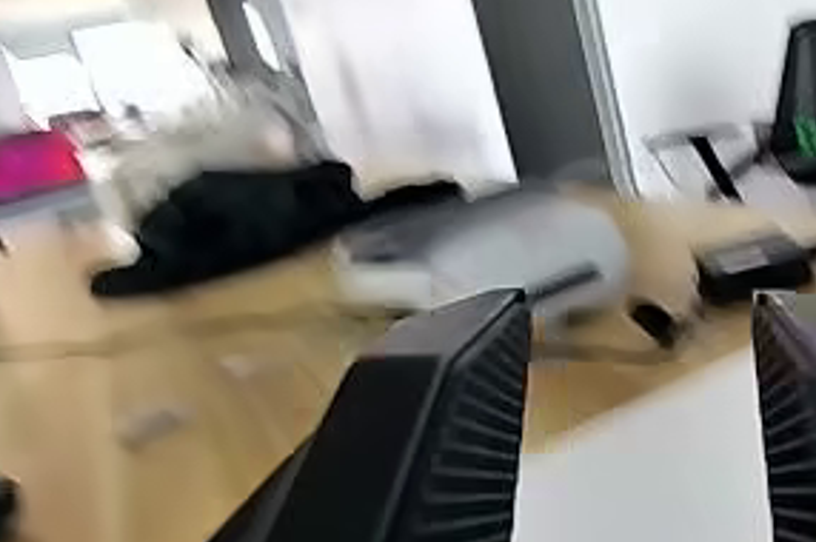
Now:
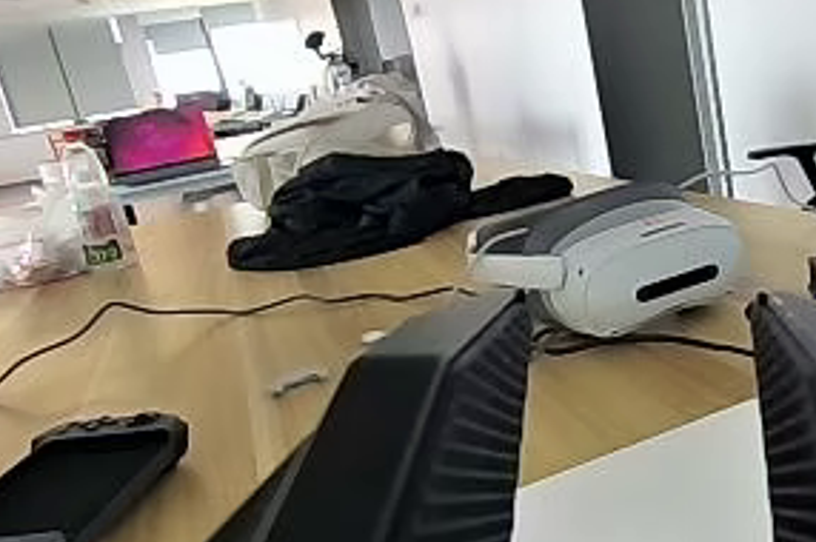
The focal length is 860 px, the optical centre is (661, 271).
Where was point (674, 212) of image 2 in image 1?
[556, 211]
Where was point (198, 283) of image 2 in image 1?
[54, 323]
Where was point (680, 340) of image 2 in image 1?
[566, 348]
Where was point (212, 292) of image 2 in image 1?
[69, 331]
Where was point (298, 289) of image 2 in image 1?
[163, 321]
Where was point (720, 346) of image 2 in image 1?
[603, 351]
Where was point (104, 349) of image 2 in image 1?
out of view
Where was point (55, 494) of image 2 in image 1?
out of view
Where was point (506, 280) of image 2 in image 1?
[379, 299]
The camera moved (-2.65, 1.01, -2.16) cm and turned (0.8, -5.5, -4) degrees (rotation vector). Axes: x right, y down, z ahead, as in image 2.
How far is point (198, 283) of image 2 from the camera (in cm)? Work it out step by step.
Match in image 1: (54, 323)
Lens distortion: small
Without the rotation = (54, 323) rotated by (-0.8, 5.5, 4) degrees = (167, 294)
Disparity in x = 167 - 198 = -31 px
Pixels from centre = 167 - 661 = -494 px
Depth = (focal length · move right - pixels from centre · move ahead) / disparity = (860 · (-2.65) - (-494) · (-2.16)) / (-31) = (-2279 - 1067.04) / (-31) = -3346.04 / (-31) = 107.9 cm
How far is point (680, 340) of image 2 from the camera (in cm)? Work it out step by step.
Match in image 1: (566, 348)
Lens distortion: small
Without the rotation = (566, 348) rotated by (-0.8, 5.5, 4) degrees = (643, 356)
Disparity in x = 643 - 680 = -37 px
Pixels from centre = 643 - 661 = -18 px
Depth = (focal length · move right - pixels from centre · move ahead) / disparity = (860 · (-2.65) - (-18) · (-2.16)) / (-37) = (-2279 - 38.88) / (-37) = -2317.88 / (-37) = 62.6 cm
